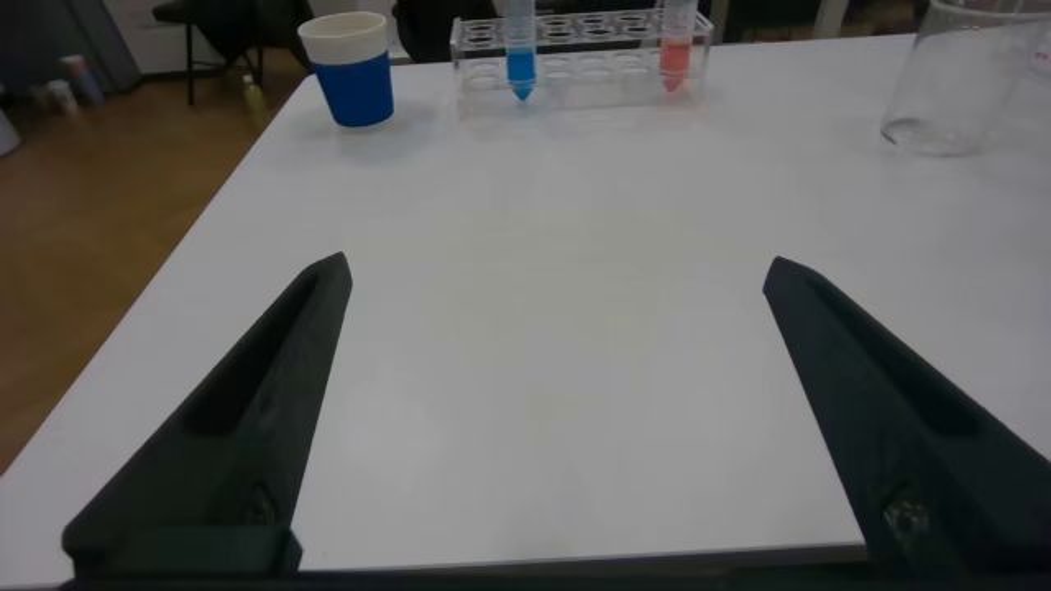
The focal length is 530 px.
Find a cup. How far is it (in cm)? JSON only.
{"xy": [345, 38], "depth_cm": 43.9}
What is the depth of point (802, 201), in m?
0.387
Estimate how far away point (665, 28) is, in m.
0.483
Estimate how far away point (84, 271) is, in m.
1.559
